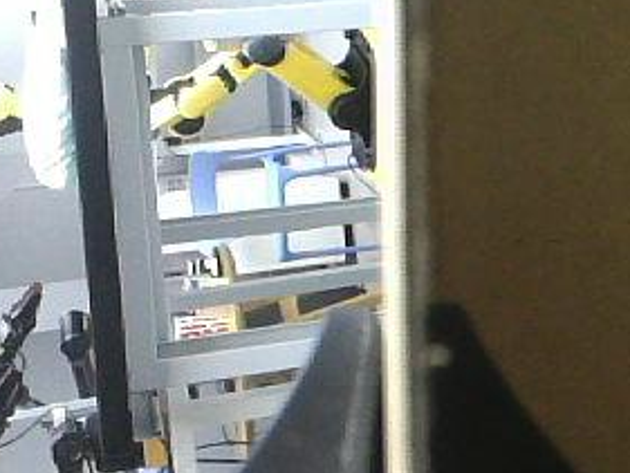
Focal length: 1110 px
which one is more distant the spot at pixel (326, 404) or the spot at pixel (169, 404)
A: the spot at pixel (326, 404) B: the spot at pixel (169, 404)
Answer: B
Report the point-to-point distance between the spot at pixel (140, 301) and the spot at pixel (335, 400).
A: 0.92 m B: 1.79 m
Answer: B
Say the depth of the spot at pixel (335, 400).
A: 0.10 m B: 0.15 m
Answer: A
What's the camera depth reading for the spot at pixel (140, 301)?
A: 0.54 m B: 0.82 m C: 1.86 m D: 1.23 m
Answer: C
